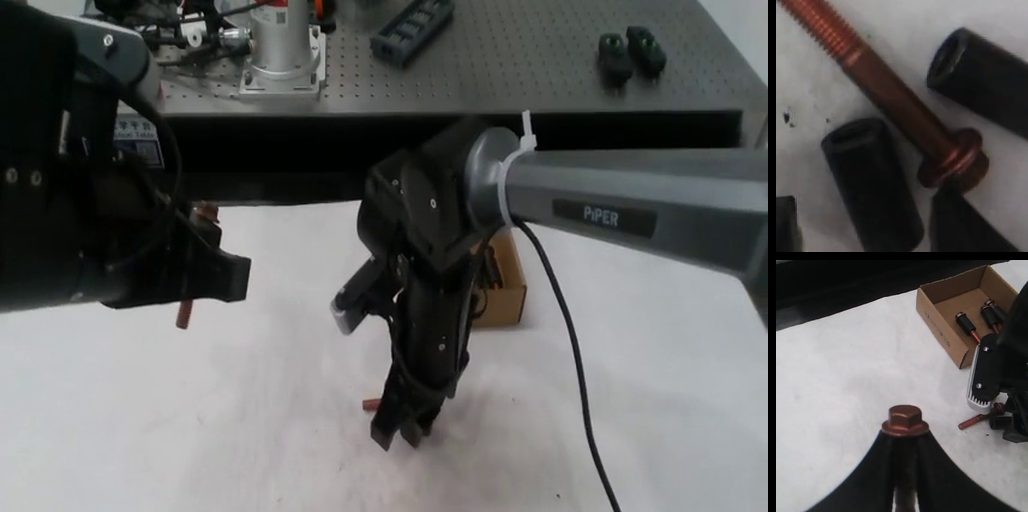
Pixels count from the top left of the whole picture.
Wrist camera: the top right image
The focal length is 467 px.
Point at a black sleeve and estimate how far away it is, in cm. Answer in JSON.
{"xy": [871, 184], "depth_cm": 10.7}
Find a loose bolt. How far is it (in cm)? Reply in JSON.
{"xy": [867, 78], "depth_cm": 10.6}
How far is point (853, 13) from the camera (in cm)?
10.7
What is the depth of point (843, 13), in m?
0.107
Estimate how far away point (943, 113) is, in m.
0.116
